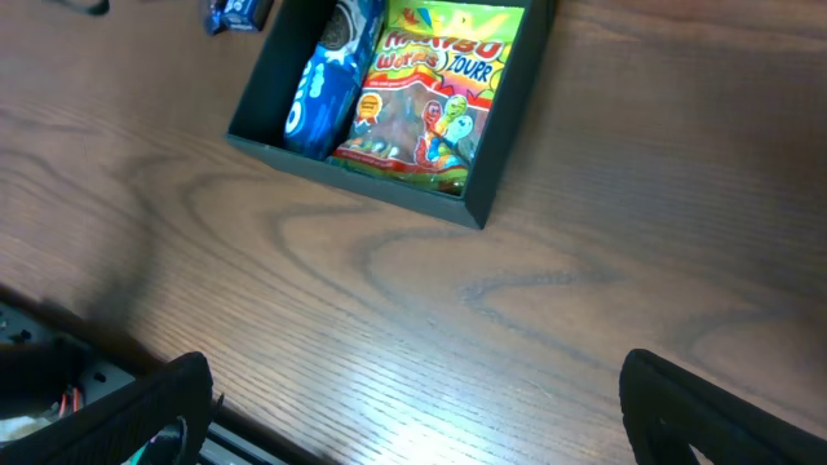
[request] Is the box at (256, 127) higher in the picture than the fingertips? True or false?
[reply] true
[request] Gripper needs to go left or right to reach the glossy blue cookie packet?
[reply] left
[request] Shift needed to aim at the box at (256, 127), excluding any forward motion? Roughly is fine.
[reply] left by 13 cm, up by 1 cm
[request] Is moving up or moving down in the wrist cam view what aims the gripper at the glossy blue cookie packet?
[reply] up
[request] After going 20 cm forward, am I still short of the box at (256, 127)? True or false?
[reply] true
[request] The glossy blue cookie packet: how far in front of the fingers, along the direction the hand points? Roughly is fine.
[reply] ~31 cm
